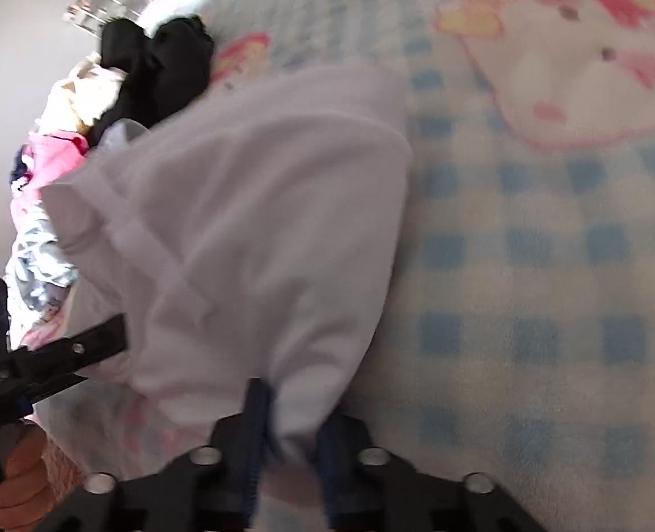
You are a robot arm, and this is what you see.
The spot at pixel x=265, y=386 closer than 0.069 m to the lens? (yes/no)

No.

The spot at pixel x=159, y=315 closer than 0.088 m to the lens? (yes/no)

No.

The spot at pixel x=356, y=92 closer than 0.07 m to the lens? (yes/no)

No.

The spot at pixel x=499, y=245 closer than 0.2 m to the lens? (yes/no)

Yes.

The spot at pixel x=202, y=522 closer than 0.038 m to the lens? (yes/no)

No.

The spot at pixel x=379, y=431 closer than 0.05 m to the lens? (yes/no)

No.

